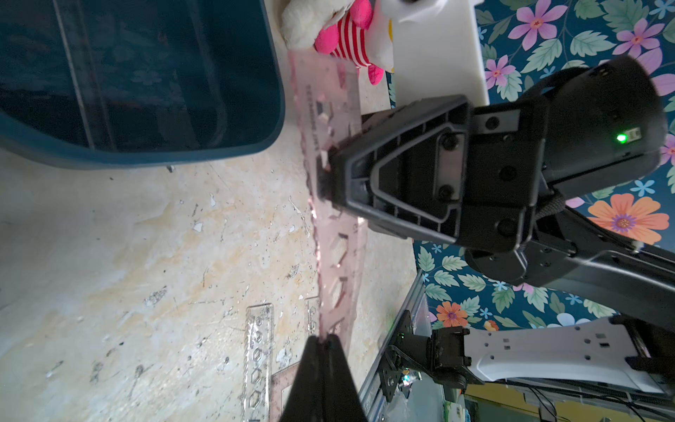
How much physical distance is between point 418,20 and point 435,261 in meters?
0.75

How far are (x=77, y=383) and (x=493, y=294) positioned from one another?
863mm

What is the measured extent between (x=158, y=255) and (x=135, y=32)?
0.480 feet

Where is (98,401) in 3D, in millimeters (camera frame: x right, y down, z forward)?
(-129, 100, 133)

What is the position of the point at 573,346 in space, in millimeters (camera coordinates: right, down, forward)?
(338, 170, 319)

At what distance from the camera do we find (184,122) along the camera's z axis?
0.18 metres

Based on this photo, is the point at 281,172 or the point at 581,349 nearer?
the point at 281,172

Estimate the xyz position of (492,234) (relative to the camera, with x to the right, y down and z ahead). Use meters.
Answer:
(0.074, 0.009, 0.105)

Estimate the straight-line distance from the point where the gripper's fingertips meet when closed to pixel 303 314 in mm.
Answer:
199

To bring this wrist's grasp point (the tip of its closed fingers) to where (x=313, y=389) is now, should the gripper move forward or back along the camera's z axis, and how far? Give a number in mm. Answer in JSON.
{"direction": "back", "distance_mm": 30}

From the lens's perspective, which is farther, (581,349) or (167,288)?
(581,349)

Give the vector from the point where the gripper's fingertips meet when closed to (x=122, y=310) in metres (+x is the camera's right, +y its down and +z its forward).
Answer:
(-0.126, 0.007, 0.051)

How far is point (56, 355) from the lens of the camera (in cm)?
12.2

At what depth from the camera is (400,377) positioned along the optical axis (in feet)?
1.56

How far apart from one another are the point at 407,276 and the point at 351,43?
53.3cm

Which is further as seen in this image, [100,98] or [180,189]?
[180,189]

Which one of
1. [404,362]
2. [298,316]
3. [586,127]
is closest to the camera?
[586,127]

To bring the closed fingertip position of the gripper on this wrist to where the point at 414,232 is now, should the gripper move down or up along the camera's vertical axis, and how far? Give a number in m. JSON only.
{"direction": "up", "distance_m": 0.042}

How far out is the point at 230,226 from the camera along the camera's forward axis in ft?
0.70

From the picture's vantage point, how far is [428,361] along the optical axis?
1.482 ft

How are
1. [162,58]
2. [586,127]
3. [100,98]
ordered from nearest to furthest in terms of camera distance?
[586,127]
[100,98]
[162,58]

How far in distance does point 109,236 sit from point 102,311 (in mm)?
41

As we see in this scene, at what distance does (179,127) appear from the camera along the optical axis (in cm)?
18.1

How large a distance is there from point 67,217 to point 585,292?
13.85 inches

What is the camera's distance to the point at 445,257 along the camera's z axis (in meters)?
0.74

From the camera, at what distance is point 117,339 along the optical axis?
5.60 inches

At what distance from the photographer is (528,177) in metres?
0.10
